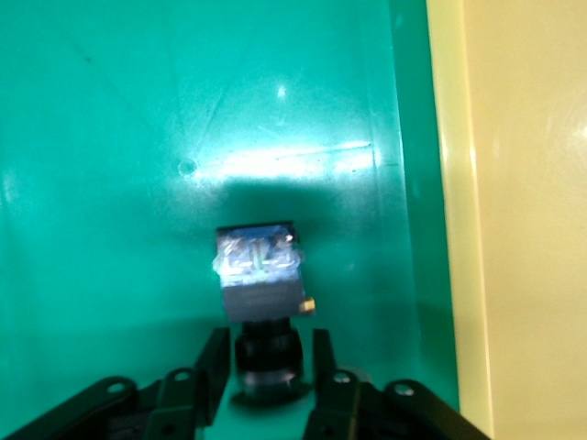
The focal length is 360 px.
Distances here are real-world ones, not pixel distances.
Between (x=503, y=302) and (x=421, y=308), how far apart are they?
43 millimetres

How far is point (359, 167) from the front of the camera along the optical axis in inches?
6.83

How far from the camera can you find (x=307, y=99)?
17.0 cm

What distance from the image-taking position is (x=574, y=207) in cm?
17.5

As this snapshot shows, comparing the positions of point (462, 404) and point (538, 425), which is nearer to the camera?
point (462, 404)

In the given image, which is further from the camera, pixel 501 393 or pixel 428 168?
pixel 501 393

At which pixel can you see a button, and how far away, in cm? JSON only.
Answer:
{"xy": [308, 305], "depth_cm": 15.4}

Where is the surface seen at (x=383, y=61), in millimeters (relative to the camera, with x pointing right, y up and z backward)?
(42, 76, -169)

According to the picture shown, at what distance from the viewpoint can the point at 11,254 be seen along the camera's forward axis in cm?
17.6

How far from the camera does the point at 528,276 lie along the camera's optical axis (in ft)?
0.586

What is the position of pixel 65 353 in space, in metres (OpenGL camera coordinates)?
(-0.119, -0.068, -0.181)

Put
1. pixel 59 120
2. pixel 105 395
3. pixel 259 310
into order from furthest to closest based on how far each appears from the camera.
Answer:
pixel 59 120 > pixel 259 310 > pixel 105 395

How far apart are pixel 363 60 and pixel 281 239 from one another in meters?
0.095

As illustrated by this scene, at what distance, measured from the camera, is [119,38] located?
16.7 cm

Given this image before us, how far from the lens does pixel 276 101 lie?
170mm

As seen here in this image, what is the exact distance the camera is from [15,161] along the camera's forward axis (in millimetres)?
172

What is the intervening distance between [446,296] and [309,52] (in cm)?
12.9

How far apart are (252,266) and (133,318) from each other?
77mm
